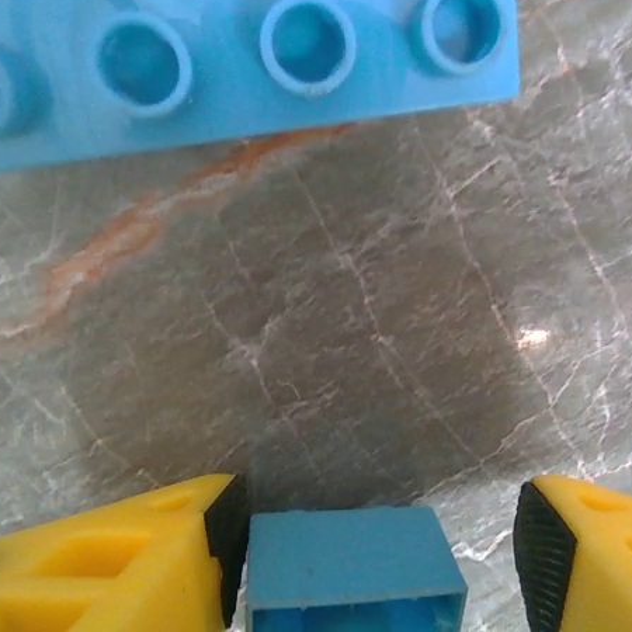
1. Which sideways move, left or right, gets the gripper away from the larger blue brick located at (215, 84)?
Right.
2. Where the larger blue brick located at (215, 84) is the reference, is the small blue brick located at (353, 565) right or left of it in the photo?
Right.
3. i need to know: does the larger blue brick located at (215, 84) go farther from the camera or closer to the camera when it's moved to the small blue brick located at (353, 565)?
Farther.
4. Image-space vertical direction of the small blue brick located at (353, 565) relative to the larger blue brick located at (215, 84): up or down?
Down.
